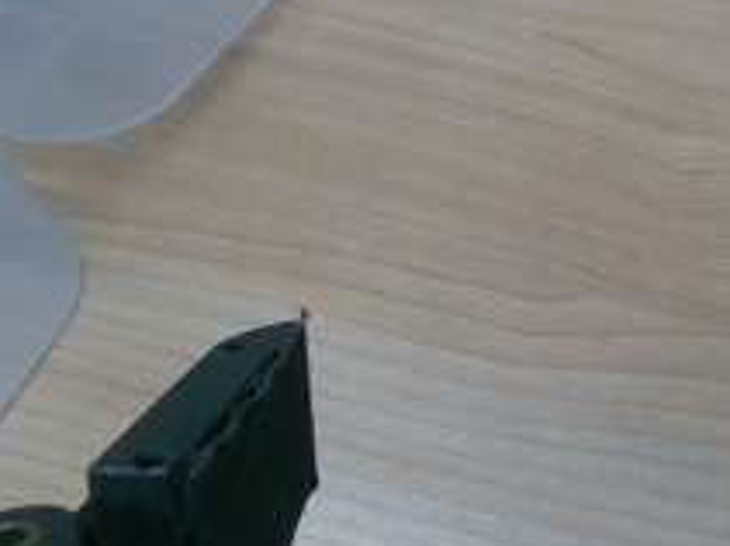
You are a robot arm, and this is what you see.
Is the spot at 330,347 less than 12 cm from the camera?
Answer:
No.
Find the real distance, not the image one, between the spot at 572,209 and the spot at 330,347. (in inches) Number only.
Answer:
2.8
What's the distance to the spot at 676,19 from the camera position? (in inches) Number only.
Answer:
9.0
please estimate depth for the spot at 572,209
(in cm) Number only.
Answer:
19.3
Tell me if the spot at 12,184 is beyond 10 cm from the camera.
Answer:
Yes.
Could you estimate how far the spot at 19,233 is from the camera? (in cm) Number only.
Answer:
20.5
